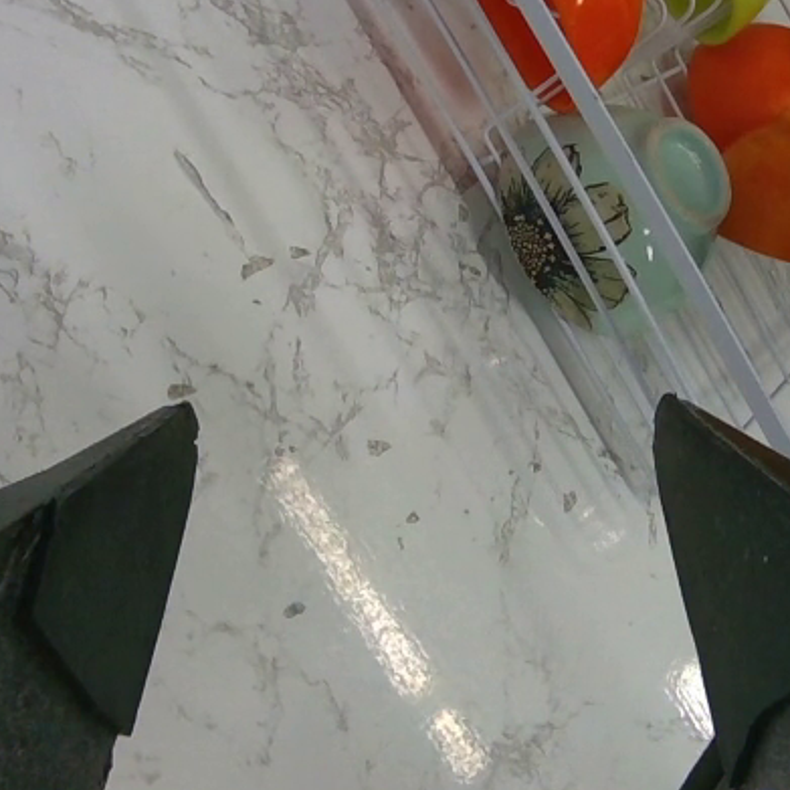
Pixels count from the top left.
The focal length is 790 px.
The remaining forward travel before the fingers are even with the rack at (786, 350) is 22.1 centimeters.
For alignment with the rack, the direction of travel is right.
